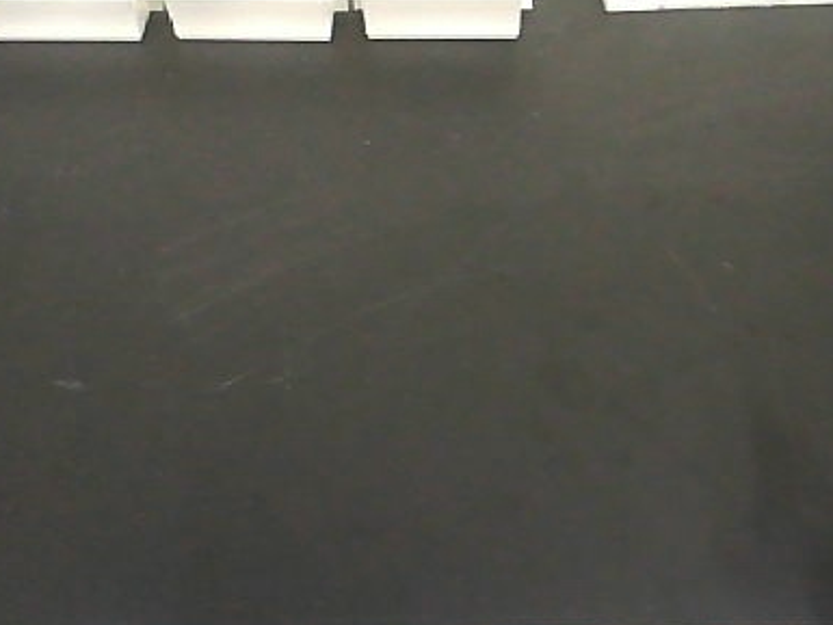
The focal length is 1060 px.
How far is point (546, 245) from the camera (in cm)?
74.2
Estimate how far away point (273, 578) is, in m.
0.58
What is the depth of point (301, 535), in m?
0.59
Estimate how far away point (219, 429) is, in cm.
63.9
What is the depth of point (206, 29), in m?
0.89
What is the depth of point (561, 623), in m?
0.56
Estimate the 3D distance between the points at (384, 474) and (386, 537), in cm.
4.3
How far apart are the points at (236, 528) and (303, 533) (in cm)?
3.8
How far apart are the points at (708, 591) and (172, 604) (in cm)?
28.7
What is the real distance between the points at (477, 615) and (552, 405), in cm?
15.1
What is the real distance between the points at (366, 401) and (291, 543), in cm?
10.7
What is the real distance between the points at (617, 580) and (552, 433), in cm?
10.5
